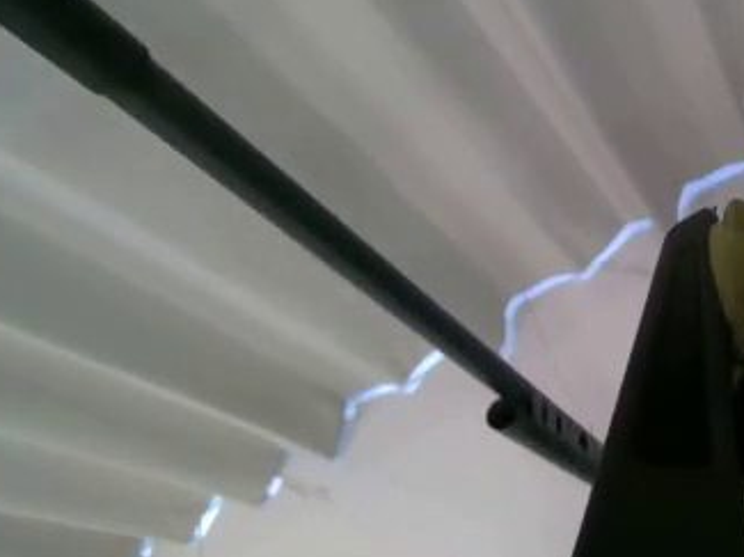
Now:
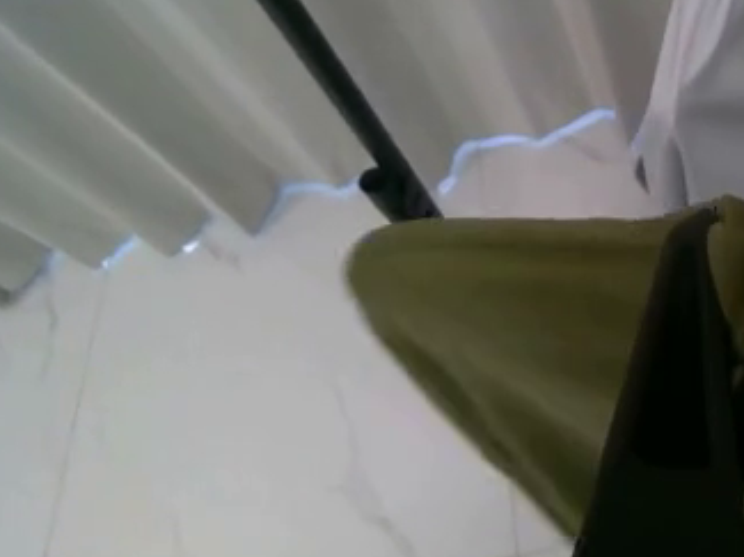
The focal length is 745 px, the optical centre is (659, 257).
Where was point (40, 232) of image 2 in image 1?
[128, 526]
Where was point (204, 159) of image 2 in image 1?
[267, 402]
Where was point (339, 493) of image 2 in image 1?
out of view
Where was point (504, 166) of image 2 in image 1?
[558, 310]
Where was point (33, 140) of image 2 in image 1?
[101, 443]
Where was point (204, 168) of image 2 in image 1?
[270, 411]
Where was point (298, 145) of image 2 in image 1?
[353, 357]
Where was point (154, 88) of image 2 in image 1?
[203, 352]
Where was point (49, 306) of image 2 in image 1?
out of view
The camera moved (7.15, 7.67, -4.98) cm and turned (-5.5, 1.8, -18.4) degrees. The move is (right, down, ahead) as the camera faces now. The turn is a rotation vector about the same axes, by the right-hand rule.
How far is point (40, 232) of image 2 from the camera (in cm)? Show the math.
Match in image 1: (128, 526)
Lens distortion: too large to triangulate
Depth ≈ 140.9 cm
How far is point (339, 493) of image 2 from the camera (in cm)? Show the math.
Match in image 1: out of view, so can't triangulate
Depth ≈ 123.3 cm
